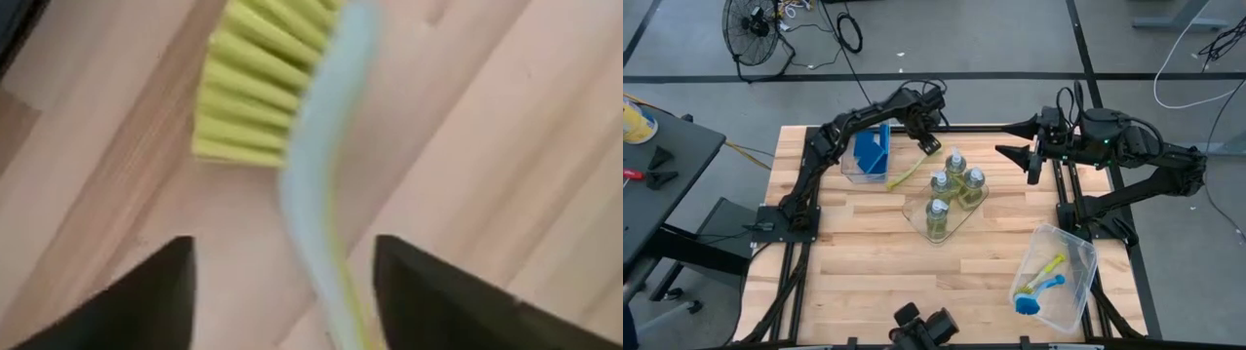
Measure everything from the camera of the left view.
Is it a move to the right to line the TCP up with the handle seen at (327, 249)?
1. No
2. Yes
2.
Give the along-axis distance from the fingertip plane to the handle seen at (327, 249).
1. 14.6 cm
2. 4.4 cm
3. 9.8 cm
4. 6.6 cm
4.
